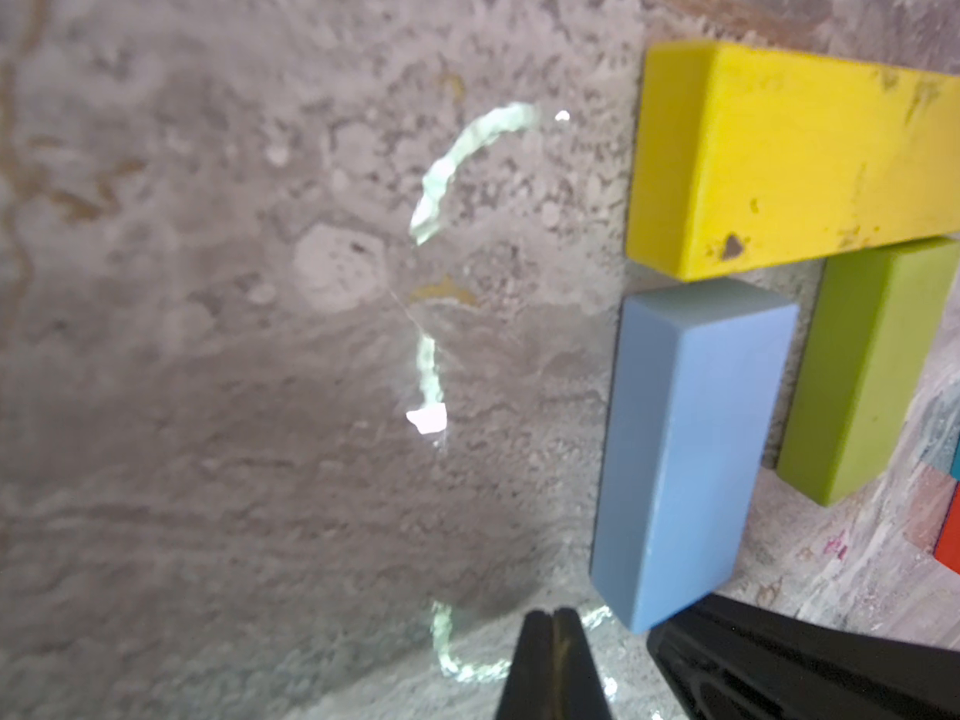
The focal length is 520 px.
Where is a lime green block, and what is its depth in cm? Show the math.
Pixel: (884, 287)
Edge pixels: (816, 501), (898, 245)
Apparent size = sqrt((898 - 816)**2 + (501 - 245)**2) = 269 px
Actual size ~ 6.0 cm
Depth = focal length * actual size / apparent size = 520 * 6.0 / 269 = 11.6 cm
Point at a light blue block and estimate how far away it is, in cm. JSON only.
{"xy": [705, 335], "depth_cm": 8.0}
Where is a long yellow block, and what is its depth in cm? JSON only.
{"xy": [802, 156], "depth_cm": 7.8}
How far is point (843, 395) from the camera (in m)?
0.119
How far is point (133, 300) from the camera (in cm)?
5.2
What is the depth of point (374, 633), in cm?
8.4
